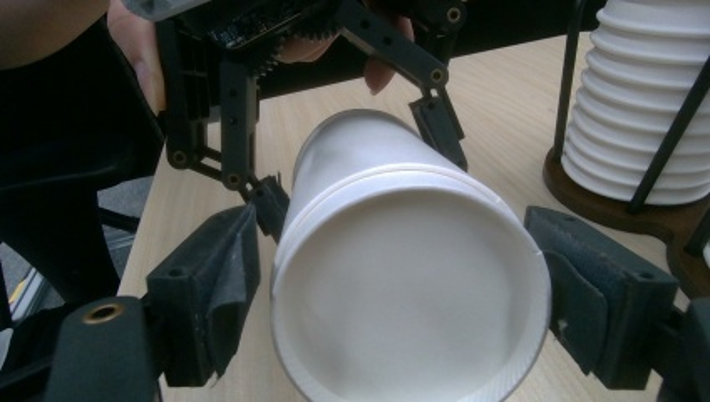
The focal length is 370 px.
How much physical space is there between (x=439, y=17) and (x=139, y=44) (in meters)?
0.11

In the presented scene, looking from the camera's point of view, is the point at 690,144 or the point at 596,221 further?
the point at 596,221

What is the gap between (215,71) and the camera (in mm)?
142

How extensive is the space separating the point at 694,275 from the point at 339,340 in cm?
20.7

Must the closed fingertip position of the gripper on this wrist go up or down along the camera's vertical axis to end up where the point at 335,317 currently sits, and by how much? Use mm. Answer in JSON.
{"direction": "down", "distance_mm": 18}

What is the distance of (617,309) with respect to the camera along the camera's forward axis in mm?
63

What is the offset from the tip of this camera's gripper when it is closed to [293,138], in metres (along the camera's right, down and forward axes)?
(-0.069, -0.070, 0.252)

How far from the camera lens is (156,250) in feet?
0.87

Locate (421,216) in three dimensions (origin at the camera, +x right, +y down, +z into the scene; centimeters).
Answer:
(1.3, 0.3, 7.3)

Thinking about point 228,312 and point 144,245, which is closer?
point 228,312

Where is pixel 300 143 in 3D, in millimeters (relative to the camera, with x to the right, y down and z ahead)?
(-52, -56, 354)

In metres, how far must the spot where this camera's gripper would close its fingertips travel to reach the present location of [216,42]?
0.08

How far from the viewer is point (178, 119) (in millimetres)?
135

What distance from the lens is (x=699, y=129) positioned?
0.19 meters

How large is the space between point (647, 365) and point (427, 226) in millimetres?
45

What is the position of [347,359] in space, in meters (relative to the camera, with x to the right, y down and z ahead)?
(-0.002, 0.035, 0.081)

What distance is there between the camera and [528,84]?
396 millimetres

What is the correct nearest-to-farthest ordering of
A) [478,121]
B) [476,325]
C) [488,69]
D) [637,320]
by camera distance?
[637,320] → [476,325] → [478,121] → [488,69]

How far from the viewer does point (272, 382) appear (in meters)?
0.18

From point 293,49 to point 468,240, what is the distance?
0.12 meters

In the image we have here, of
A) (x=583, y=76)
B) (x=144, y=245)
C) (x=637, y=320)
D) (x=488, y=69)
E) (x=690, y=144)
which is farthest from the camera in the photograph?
(x=488, y=69)

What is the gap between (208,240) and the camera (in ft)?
0.26

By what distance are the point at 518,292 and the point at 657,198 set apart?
0.668ft

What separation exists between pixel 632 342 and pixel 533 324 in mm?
17

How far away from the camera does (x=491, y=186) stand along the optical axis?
274mm

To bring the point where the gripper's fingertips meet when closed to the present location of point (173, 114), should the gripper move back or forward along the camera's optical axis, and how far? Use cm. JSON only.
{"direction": "forward", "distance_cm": 2.2}
